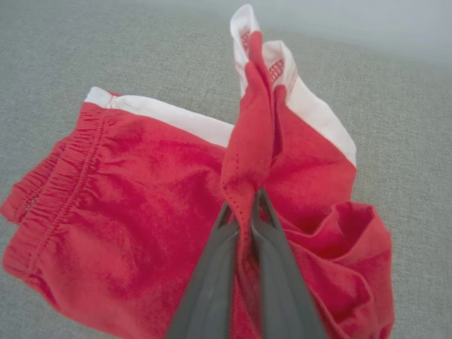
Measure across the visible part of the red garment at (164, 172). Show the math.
Real size ≈ 23.3 cm
Opposite edges: (29, 173), (355, 171)
Size in the image = √((355 − 29)² + (173 − 171)²) = 326 px
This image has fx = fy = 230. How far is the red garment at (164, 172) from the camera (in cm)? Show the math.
Depth = focal length × real size ÷ size in the image = 230 × 23.3 ÷ 326 = 16.4 cm
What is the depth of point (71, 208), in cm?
15.1
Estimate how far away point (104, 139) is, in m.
0.17
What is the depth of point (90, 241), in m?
0.14
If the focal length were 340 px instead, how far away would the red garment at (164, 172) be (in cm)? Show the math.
Depth = focal length × real size ÷ size in the image = 340 × 23.3 ÷ 326 = 24.3 cm
